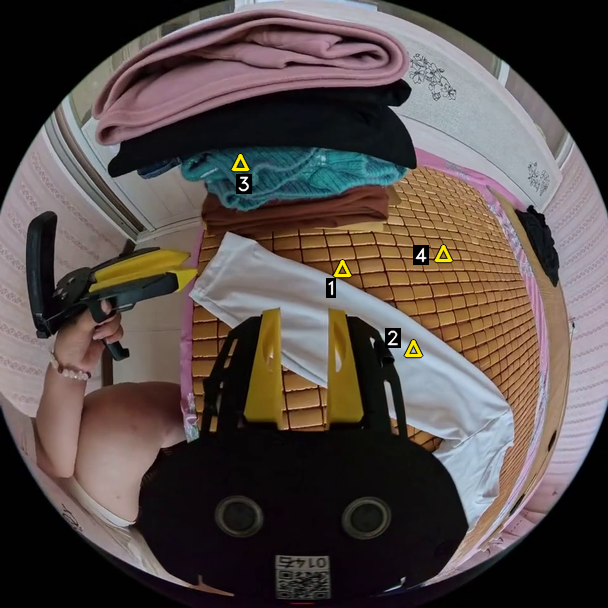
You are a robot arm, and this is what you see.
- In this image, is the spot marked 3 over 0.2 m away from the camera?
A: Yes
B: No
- B
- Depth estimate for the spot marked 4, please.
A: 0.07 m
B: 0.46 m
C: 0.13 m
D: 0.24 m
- D
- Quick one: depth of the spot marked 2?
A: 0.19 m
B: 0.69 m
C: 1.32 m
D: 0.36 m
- A
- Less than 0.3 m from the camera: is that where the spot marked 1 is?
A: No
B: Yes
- B
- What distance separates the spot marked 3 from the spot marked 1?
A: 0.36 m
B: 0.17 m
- B
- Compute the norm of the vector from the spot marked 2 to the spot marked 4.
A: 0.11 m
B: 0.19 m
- B
